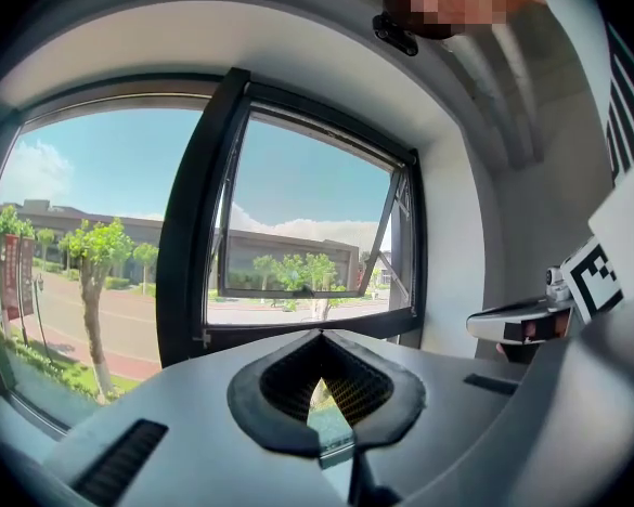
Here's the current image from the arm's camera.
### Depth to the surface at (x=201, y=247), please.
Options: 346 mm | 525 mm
346 mm

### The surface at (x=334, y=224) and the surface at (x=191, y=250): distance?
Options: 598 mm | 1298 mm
598 mm

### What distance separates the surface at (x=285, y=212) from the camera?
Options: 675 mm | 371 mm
675 mm

